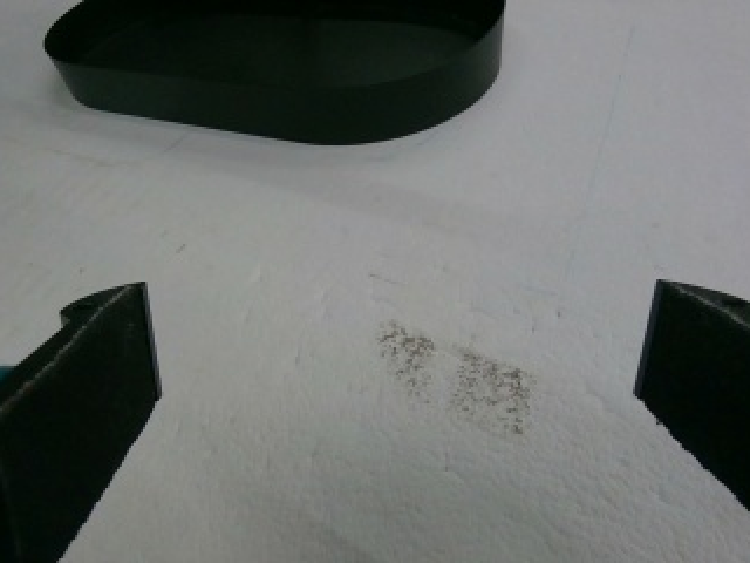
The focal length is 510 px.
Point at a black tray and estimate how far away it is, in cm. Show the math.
Pixel: (280, 59)
Endpoints: (59, 72), (498, 72)
Size in the image = 498 - 59 = 439 px
Actual size ≈ 25.1 cm
Distance from the camera = focal length * actual size / size in the image = 510 * 25.1 / 439 = 29.2 cm
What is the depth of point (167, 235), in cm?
22.1
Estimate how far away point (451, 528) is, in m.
0.13
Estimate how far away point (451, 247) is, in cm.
19.1
